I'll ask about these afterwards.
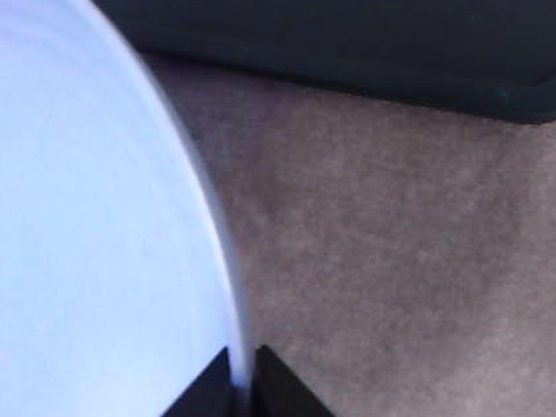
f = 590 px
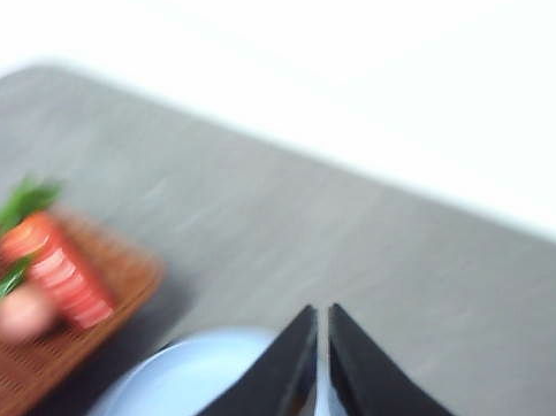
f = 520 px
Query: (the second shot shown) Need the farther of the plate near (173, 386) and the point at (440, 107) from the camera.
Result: The point at (440, 107).
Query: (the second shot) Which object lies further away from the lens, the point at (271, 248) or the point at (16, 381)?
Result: The point at (271, 248).
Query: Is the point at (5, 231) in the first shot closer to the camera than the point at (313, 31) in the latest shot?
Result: Yes.
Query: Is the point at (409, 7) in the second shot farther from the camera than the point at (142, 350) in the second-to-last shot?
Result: Yes.
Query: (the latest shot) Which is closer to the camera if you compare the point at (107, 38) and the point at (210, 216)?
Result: The point at (210, 216).
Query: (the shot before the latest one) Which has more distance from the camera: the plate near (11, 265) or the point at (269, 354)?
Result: The plate near (11, 265).
